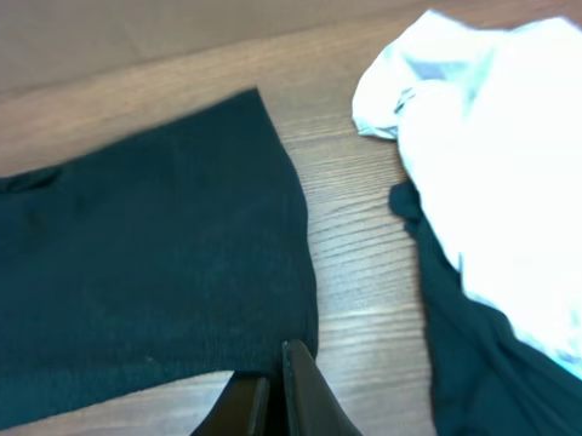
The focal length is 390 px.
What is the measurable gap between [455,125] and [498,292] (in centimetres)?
16.5

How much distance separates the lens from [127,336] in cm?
38.1

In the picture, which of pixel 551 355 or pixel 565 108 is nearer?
pixel 551 355

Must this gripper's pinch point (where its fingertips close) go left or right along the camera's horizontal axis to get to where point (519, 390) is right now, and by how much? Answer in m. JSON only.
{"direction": "right", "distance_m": 0.187}

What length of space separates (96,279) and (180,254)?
3.64 inches

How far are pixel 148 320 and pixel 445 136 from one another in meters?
0.34

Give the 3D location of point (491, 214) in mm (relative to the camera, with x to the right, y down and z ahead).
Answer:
(183, -3, 365)

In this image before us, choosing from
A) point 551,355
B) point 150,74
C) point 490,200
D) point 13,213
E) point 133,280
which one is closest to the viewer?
point 551,355

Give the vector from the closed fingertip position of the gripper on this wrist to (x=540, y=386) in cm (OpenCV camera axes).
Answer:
(20.2, 10.0, 22.4)

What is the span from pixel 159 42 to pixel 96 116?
5.05 inches

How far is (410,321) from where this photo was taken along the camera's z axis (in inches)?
16.00

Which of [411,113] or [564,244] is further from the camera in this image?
[411,113]

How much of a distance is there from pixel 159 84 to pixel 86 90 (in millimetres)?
104

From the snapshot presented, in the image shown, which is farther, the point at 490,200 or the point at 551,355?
the point at 490,200

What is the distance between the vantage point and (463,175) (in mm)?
376

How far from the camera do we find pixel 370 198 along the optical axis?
0.45 meters

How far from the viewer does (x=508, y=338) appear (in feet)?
1.09

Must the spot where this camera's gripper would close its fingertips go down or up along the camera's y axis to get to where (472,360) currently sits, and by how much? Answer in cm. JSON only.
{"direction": "down", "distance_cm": 8.9}

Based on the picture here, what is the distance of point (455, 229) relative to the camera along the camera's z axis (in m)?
0.37

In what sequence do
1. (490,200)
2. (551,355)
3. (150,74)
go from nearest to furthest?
(551,355)
(490,200)
(150,74)

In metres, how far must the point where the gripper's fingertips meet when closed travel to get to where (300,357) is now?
0.02

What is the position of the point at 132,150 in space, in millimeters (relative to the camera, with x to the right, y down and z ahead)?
(-198, -84, 484)

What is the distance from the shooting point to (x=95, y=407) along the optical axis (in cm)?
40.4

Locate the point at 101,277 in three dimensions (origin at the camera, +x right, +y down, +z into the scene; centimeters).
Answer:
(-20.0, 6.3, 40.7)

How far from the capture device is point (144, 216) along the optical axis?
1.428 feet

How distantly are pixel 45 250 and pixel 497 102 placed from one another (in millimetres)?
495

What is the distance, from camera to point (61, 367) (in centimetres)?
37.5
